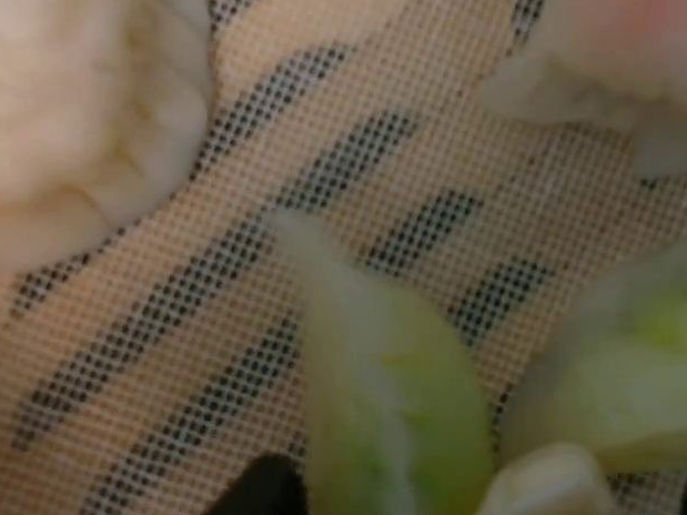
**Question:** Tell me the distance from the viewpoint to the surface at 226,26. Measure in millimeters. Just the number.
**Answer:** 143

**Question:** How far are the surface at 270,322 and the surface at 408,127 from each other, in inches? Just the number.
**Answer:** 1.3

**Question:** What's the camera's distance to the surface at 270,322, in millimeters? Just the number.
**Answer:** 134

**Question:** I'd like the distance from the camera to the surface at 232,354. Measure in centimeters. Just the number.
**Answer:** 13.4

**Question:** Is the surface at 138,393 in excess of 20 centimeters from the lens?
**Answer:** no

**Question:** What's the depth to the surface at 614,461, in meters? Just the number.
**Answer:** 0.118

